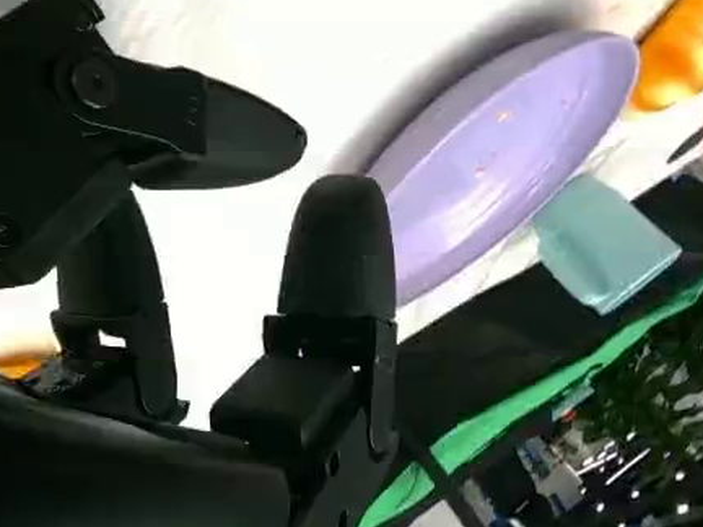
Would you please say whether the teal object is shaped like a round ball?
No, it is not.
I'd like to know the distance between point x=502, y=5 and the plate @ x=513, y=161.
14.4 cm
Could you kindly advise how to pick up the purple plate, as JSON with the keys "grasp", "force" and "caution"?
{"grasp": "pinch the rim", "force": "gentle but firm", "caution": "keep it level and avoid bumping nearby objects"}
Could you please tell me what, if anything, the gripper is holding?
The gripper does not appear to be holding anything between its fingers.
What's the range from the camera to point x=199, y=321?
31.8 cm
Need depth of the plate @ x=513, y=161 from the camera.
38.9 cm
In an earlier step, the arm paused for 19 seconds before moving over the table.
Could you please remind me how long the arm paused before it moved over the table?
The arm paused for 19 seconds.
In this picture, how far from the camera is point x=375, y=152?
28.7 cm
